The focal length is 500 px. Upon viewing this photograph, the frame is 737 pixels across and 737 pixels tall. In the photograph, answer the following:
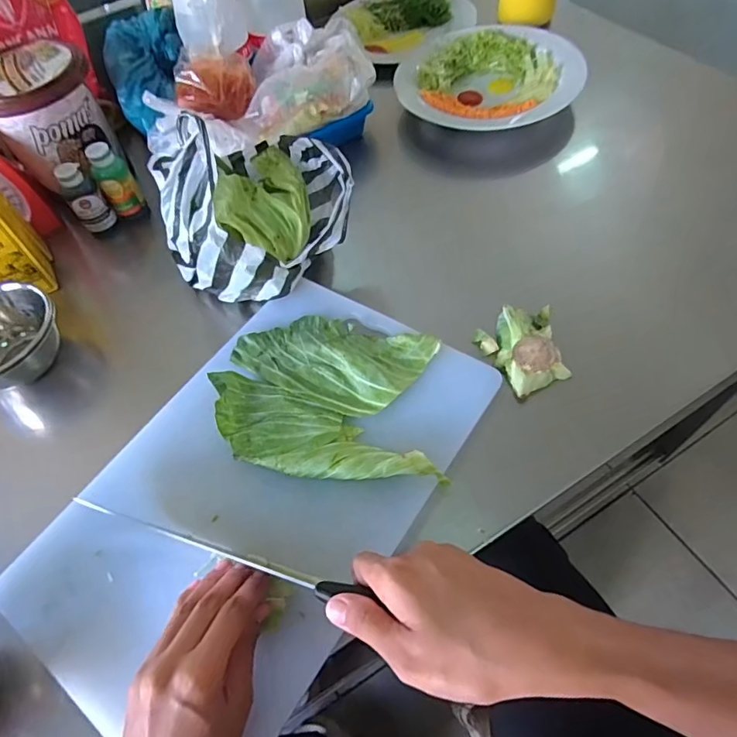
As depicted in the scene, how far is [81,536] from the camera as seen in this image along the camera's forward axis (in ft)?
1.211

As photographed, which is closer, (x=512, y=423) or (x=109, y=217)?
(x=109, y=217)

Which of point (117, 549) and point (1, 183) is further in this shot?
point (1, 183)

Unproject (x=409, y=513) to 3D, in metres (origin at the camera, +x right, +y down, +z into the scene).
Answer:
(0.030, 0.104, 0.355)

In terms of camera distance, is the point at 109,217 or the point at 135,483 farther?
the point at 109,217

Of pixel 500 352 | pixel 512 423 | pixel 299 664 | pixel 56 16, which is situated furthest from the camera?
pixel 512 423

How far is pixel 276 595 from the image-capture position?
324 mm

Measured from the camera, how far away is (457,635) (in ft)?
0.741

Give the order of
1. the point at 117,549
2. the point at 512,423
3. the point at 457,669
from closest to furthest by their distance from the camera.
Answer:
1. the point at 457,669
2. the point at 117,549
3. the point at 512,423

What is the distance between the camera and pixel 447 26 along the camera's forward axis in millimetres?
737

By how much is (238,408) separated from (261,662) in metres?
0.184

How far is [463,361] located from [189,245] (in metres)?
0.257

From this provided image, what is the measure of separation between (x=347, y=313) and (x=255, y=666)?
283 mm

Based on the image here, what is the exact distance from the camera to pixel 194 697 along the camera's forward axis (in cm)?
25.0

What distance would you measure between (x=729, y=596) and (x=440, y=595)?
110.9cm

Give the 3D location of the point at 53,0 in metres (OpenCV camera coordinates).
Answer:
(-0.380, -0.443, 0.598)

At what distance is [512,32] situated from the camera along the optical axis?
66.2 cm

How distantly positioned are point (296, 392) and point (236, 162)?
22.6 cm

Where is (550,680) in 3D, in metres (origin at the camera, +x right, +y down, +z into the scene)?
(0.079, 0.135, 0.215)

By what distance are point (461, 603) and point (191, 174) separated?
1.235 ft

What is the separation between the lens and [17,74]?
50.7cm

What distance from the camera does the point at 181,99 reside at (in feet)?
1.746

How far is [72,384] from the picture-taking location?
0.504 metres
